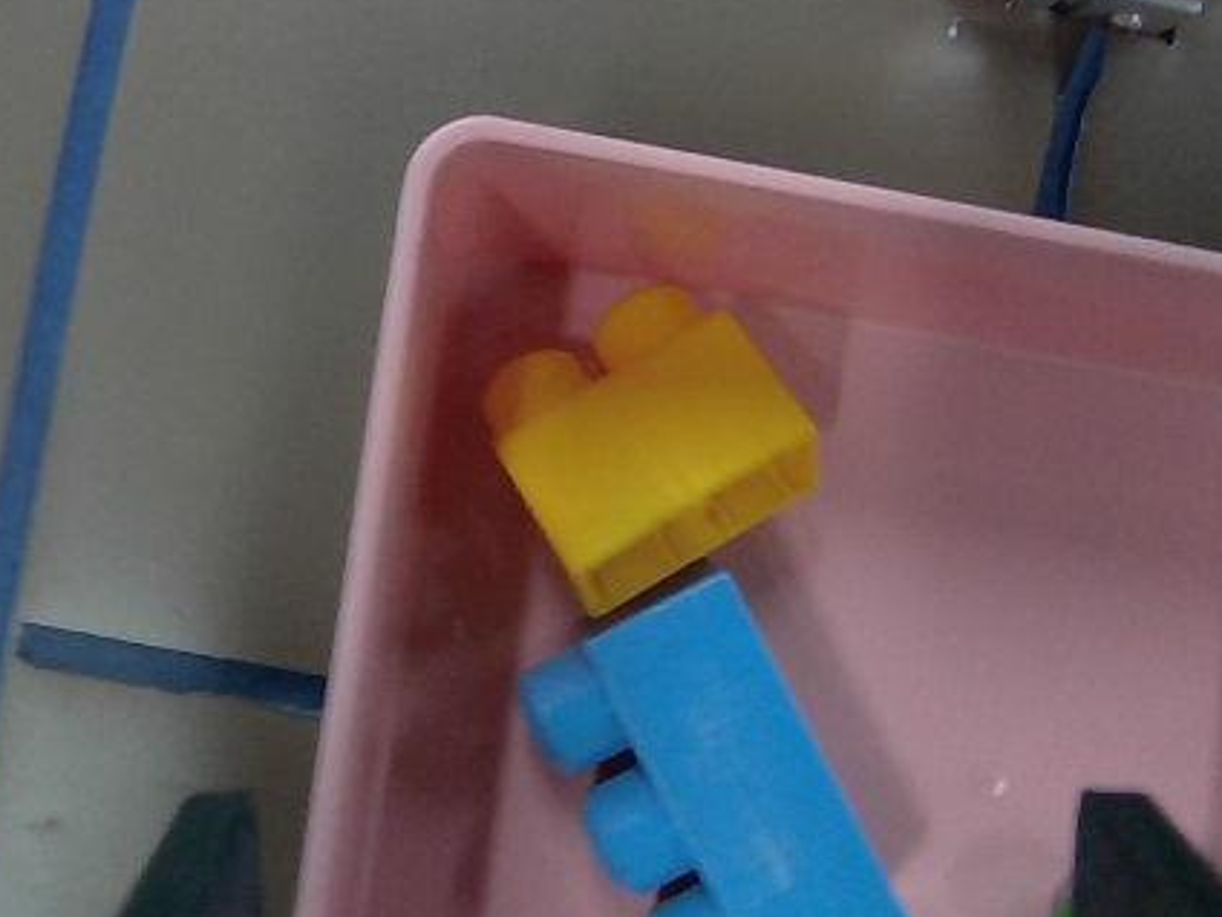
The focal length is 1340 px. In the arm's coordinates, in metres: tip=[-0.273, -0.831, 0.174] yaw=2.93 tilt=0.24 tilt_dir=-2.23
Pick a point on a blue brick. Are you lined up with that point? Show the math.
Blue brick: at (727, 800)
Going straight down, the gripper lands at: (563, 648)
Gap right in the picture ≈ 0.036 m
Gap up in the picture ≈ -0.034 m
Picture right, in the arm's axes = (cos(yaw), sin(yaw)) = (cos(2.93), sin(2.93)) = (-0.978, 0.210)
Picture up, in the arm's axes = (-sin(yaw), cos(yaw)) = (-0.210, -0.978)
Move = gap right × picture right + gap up × picture up = 0.036 × (-0.978, 0.210) + (-0.034) × (-0.210, -0.978) = (-0.028, 0.041) m
New position = tip + move = (-0.273, -0.831) + (-0.028, 0.041) = (-0.301, -0.790) m
Distance to move = √((-0.028)² + 0.041²) = 0.050 m
Lined up (within 0.02 m)? 0.050 ≥ 0.02, so no
